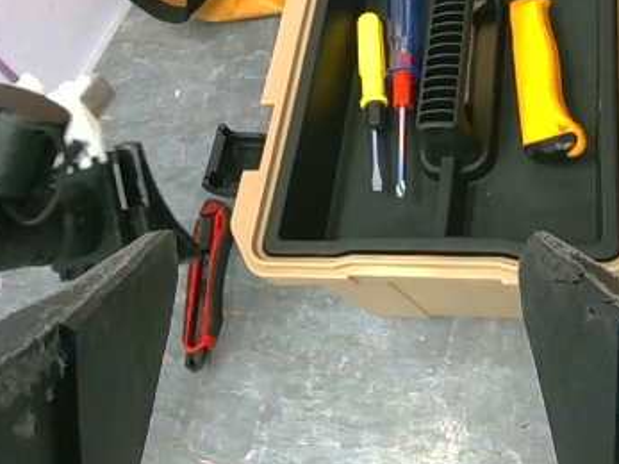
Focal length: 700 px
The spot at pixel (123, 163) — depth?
Measured from the camera, the spot at pixel (123, 163) is 53.7 cm away.
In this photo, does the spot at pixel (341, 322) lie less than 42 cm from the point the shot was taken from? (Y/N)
N
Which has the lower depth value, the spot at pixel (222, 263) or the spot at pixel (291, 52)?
Depth-wise, of the spot at pixel (222, 263) and the spot at pixel (291, 52), the nearer is the spot at pixel (291, 52).
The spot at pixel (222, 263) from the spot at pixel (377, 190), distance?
Measured in 3D, the distance from the spot at pixel (222, 263) to the spot at pixel (377, 190) is 23.7 cm.
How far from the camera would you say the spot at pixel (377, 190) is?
From the lens, the spot at pixel (377, 190) is about 45.4 cm away.
